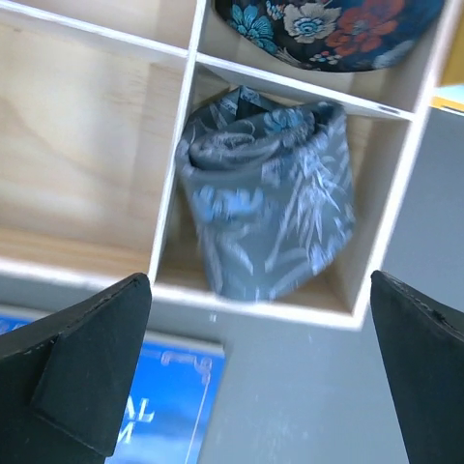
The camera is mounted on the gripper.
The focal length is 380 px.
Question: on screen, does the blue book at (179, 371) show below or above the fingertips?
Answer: below

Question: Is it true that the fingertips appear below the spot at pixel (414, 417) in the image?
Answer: nope

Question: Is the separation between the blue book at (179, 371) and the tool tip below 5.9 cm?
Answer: nope

